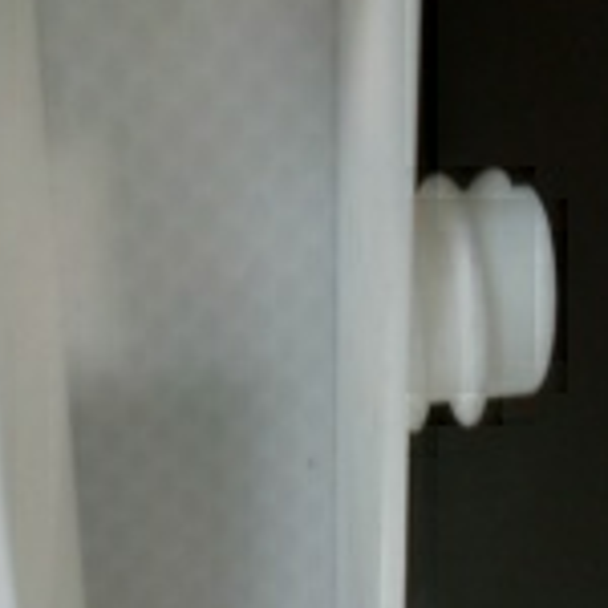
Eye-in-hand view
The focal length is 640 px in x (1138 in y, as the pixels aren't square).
estimated depth of pixel (318,241) ... 14 cm
pixel (411,2)/pixel (541,54) farther from lens ... pixel (541,54)
pixel (269,447) camera distance ... 14 cm
Distance (pixel (334,131), pixel (541,54)) ... 4 cm
pixel (601,26) depth from viewpoint ... 14 cm
depth to pixel (334,131) ... 13 cm
estimated depth of pixel (314,285) ... 14 cm
